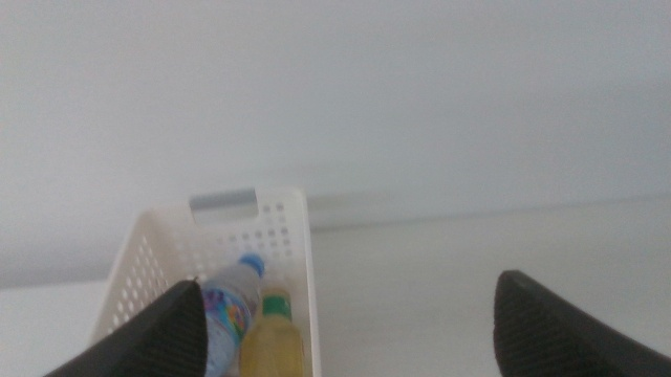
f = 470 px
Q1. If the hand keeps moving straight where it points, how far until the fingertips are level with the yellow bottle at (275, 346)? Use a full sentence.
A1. Only counting the approach direction, the yellow bottle at (275, 346) is forward of the fingertip plane by 26.5 centimetres.

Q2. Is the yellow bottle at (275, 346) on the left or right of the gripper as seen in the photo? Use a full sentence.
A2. To center on the yellow bottle at (275, 346), the arm must translate left.

